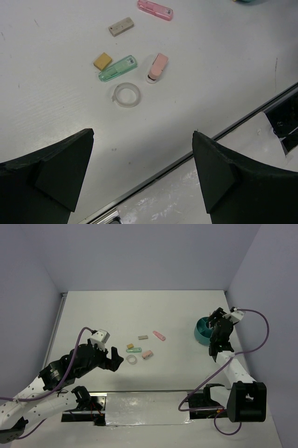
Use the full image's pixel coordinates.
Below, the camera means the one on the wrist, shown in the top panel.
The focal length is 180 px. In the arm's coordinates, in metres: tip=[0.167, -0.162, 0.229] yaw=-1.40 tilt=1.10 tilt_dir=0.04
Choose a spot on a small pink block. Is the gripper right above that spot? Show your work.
Small pink block: at (157, 68)
Going straight down, the gripper lands at: (118, 143)
Offset right in the image ≈ 0.068 m
Offset up in the image ≈ 0.147 m
Image right, in the arm's axes = (cos(yaw), sin(yaw)) = (cos(-1.40), sin(-1.40)) = (0.170, -0.985)
Image up, in the arm's axes = (-sin(yaw), cos(yaw)) = (0.985, 0.170)
Move = offset right · image right + offset up · image up = 0.068 · (0.170, -0.985) + 0.147 · (0.985, 0.170) = (0.156, -0.042) m
Goal = tip + move = (0.167, -0.162) + (0.156, -0.042) = (0.323, -0.204) m
Length of the move = √(0.156² + (-0.042)²) = 0.162 m
Lined up (within 0.02 m)? 0.162 ≥ 0.02, so no
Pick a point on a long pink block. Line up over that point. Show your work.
Long pink block: at (155, 9)
Going straight down, the gripper lands at: (118, 143)
Offset right in the image ≈ 0.069 m
Offset up in the image ≈ 0.301 m
Image right, in the arm's axes = (cos(yaw), sin(yaw)) = (cos(-1.40), sin(-1.40)) = (0.170, -0.985)
Image up, in the arm's axes = (-sin(yaw), cos(yaw)) = (0.985, 0.170)
Move = offset right · image right + offset up · image up = 0.069 · (0.170, -0.985) + 0.301 · (0.985, 0.170) = (0.308, -0.017) m
Goal = tip + move = (0.167, -0.162) + (0.308, -0.017) = (0.475, -0.179) m
Length of the move = √(0.308² + (-0.017)²) = 0.308 m
Lined up already (within 0.02 m)? 0.308 ≥ 0.02, so no
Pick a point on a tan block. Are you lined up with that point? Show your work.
Tan block: at (102, 61)
Going straight down, the gripper lands at: (118, 143)
Offset right in the image ≈ -0.039 m
Offset up in the image ≈ 0.161 m
Image right, in the arm's axes = (cos(yaw), sin(yaw)) = (cos(-1.40), sin(-1.40)) = (0.170, -0.985)
Image up, in the arm's axes = (-sin(yaw), cos(yaw)) = (0.985, 0.170)
Move = offset right · image right + offset up · image up = -0.039 · (0.170, -0.985) + 0.161 · (0.985, 0.170) = (0.152, 0.066) m
Goal = tip + move = (0.167, -0.162) + (0.152, 0.066) = (0.319, -0.096) m
Length of the move = √(0.152² + 0.066²) = 0.166 m
Lined up (within 0.02 m)? 0.166 ≥ 0.02, so no
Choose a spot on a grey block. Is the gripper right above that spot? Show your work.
Grey block: at (121, 26)
Going straight down, the gripper lands at: (118, 143)
Offset right in the image ≈ -0.004 m
Offset up in the image ≈ 0.245 m
Image right, in the arm's axes = (cos(yaw), sin(yaw)) = (cos(-1.40), sin(-1.40)) = (0.170, -0.985)
Image up, in the arm's axes = (-sin(yaw), cos(yaw)) = (0.985, 0.170)
Move = offset right · image right + offset up · image up = -0.004 · (0.170, -0.985) + 0.245 · (0.985, 0.170) = (0.241, 0.046) m
Goal = tip + move = (0.167, -0.162) + (0.241, 0.046) = (0.408, -0.116) m
Length of the move = √(0.241² + 0.046²) = 0.245 m
Lined up (within 0.02 m)? 0.245 ≥ 0.02, so no
